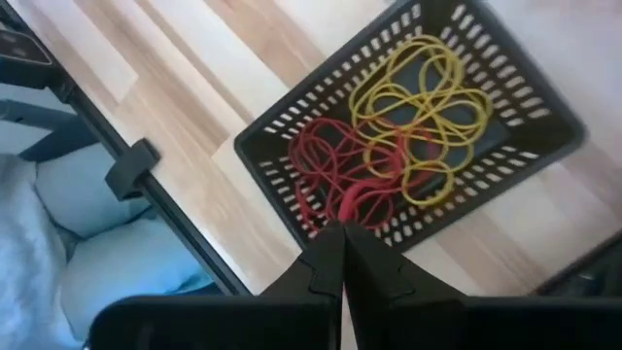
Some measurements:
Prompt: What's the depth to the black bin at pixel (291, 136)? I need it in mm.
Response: About 231 mm.

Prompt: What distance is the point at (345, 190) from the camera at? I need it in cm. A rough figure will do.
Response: About 23 cm.

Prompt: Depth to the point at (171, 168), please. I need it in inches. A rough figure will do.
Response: About 11 in.

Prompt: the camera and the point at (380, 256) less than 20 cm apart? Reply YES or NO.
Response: YES.

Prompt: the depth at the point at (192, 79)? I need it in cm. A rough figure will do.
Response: About 26 cm.

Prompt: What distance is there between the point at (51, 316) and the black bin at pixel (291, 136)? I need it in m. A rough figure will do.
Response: About 0.58 m.

